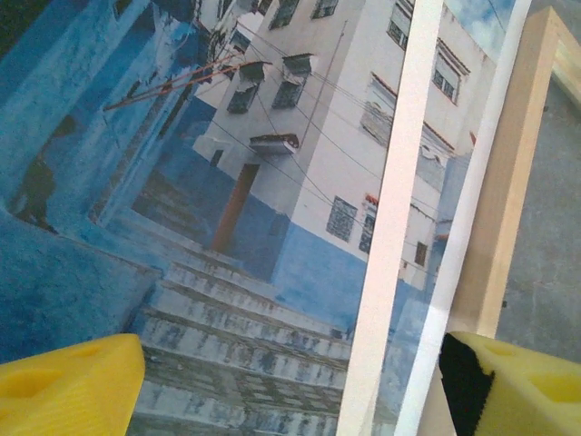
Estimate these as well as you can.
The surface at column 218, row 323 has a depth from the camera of 16.0 cm.
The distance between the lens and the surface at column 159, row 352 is 14.8 cm.
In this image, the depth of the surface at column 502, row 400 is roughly 6.6 cm.
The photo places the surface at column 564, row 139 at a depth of 32.2 cm.
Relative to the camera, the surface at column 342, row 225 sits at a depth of 19.5 cm.
